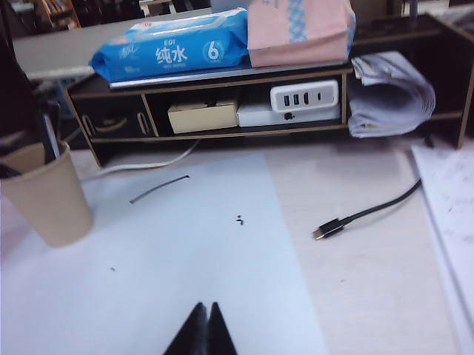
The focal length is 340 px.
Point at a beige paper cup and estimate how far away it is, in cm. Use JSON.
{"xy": [47, 194], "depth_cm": 32.3}
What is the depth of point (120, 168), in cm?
47.7
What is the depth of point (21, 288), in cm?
31.8
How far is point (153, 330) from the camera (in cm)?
25.7
